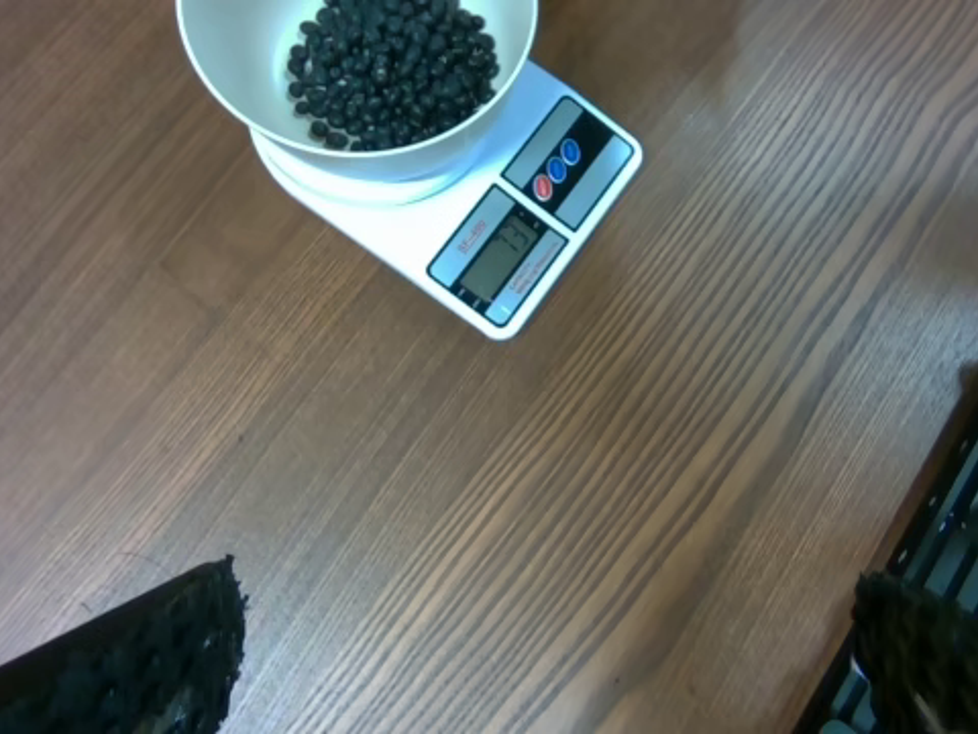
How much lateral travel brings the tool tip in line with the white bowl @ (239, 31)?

16.7 centimetres left.

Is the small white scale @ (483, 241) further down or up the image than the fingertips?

Up.

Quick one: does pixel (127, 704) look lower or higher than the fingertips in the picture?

Lower.

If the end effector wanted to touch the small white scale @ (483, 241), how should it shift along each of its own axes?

4.6 centimetres left, then 2.9 centimetres down, then 30.1 centimetres forward.

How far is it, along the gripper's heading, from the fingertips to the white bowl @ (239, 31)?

30.7 centimetres.

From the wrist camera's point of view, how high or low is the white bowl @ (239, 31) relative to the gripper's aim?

8.0 centimetres up.

